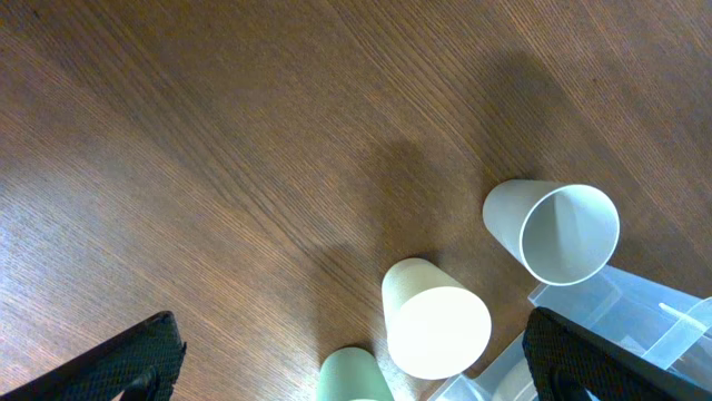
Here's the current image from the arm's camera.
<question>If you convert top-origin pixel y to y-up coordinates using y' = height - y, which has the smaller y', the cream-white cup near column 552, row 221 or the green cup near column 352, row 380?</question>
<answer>the green cup</answer>
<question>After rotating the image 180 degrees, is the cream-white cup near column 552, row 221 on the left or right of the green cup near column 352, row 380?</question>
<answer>left</answer>
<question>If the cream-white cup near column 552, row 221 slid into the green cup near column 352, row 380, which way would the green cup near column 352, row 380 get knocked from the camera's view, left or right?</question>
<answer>left</answer>
